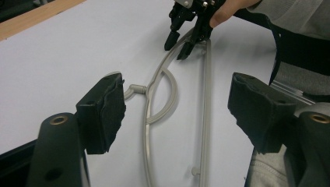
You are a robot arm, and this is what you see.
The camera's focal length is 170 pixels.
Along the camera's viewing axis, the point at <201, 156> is 231 mm out.
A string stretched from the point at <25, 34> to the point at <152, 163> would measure 378 mm.
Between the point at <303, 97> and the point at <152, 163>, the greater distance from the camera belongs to the point at <303, 97>.
